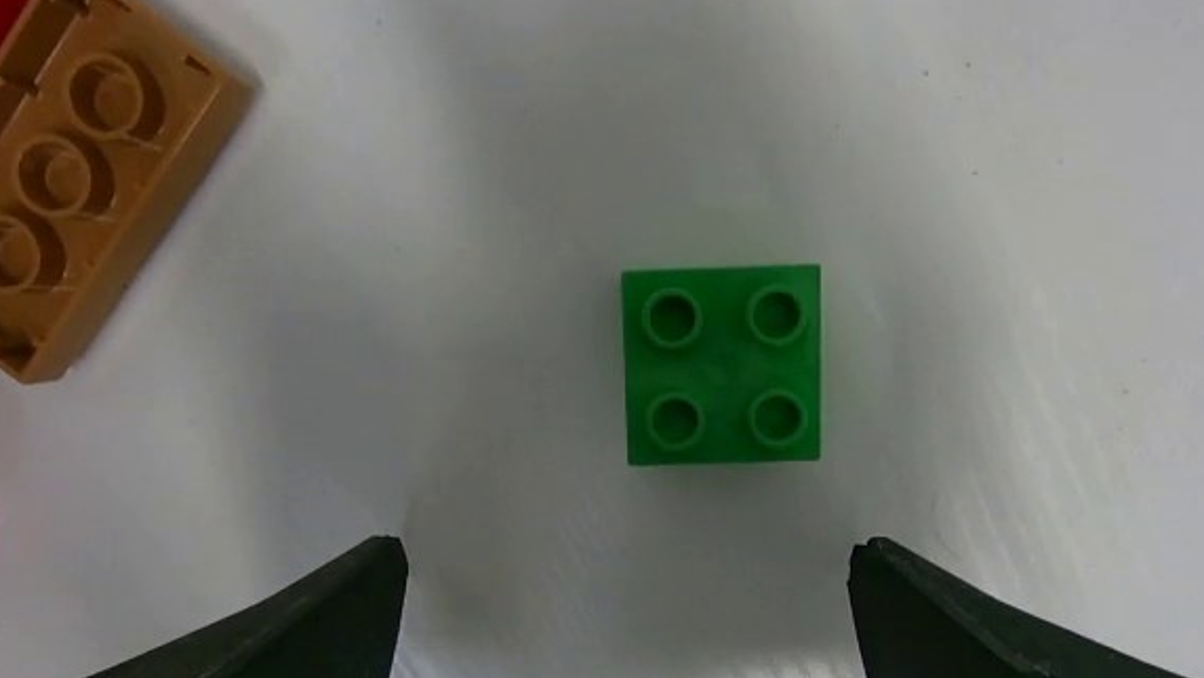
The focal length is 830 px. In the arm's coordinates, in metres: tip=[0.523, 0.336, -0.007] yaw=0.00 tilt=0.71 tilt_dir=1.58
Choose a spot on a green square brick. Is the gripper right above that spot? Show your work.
Green square brick: at (723, 365)
Spot straight below the gripper: (625, 547)
Gap right in the image ~ 0.016 m
Gap up in the image ~ 0.035 m
Image right, in the arm's axes = (cos(yaw), sin(yaw)) = (cos(0.00), sin(0.00)) = (1.000, 0.000)
Image up, in the arm's axes = (-sin(yaw), cos(yaw)) = (0.000, 1.000)
Move = gap right * image right + gap up * image up = 0.016 * (1.000, 0.000) + 0.035 * (0.000, 1.000) = (0.016, 0.035) m
New position = tip + move = (0.523, 0.336) + (0.016, 0.035) = (0.539, 0.371) m
Distance to move = sqrt(0.016**2 + 0.035**2) = 0.038 m
Lined up (within 0.02 m)? 0.038 >= 0.02, so no
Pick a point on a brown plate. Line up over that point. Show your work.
Brown plate: at (68, 186)
Spot straight below the gripper: (625, 547)
Gap right in the image ~ -0.095 m
Gap up in the image ~ 0.066 m
Image right, in the arm's axes = (cos(yaw), sin(yaw)) = (cos(0.00), sin(0.00)) = (1.000, 0.000)
Image up, in the arm's axes = (-sin(yaw), cos(yaw)) = (0.000, 1.000)
Move = gap right * image right + gap up * image up = -0.095 * (1.000, 0.000) + 0.066 * (0.000, 1.000) = (-0.095, 0.066) m
New position = tip + move = (0.523, 0.336) + (-0.095, 0.066) = (0.428, 0.402) m
Distance to move = sqrt((-0.095)**2 + 0.066**2) = 0.116 m
Already lined up (within 0.02 m)? 0.116 >= 0.02, so no
